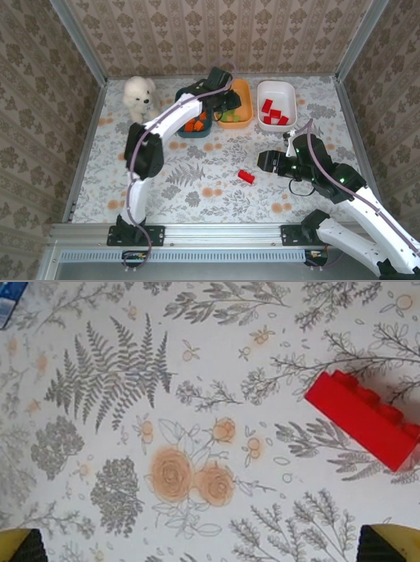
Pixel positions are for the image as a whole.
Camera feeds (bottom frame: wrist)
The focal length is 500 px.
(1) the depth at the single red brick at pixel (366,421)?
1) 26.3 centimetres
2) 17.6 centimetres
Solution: 1
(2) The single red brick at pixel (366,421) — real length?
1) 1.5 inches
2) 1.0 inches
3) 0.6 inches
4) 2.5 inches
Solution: 4
